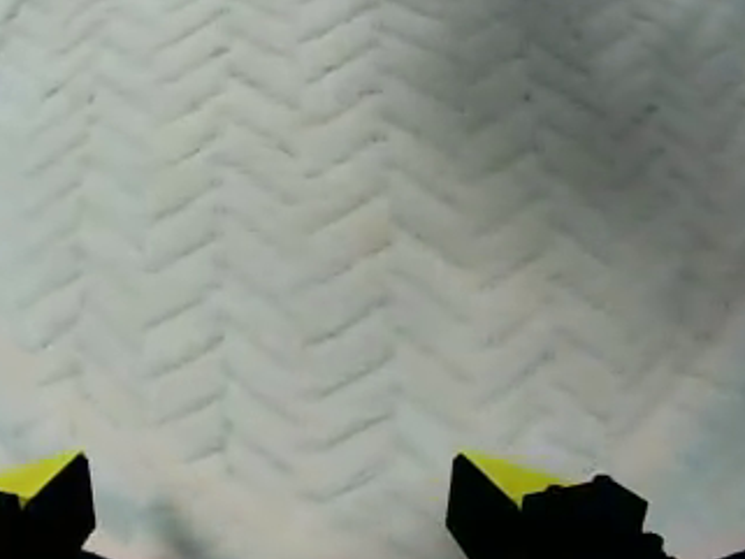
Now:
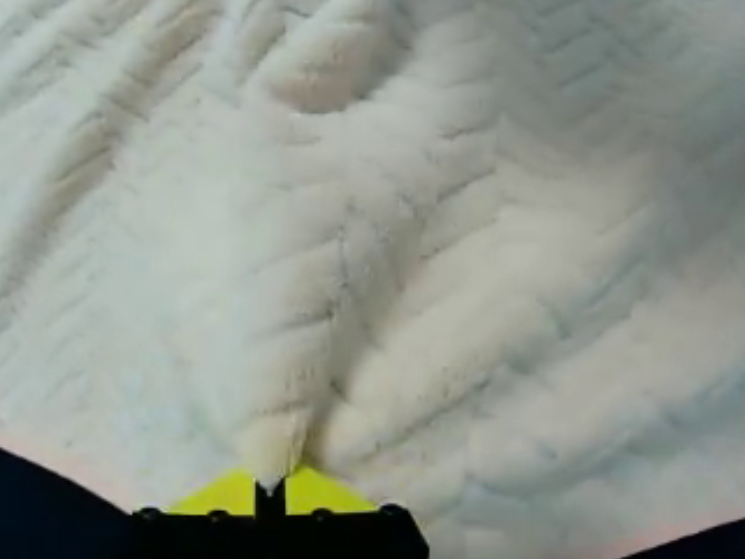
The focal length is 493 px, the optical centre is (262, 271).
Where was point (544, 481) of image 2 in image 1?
hidden
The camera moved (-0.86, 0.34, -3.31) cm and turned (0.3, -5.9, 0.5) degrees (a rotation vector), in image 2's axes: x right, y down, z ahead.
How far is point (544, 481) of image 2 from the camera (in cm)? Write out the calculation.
Same point in image 1: hidden, so can't triangulate
Estimated depth ≈ 12.3 cm
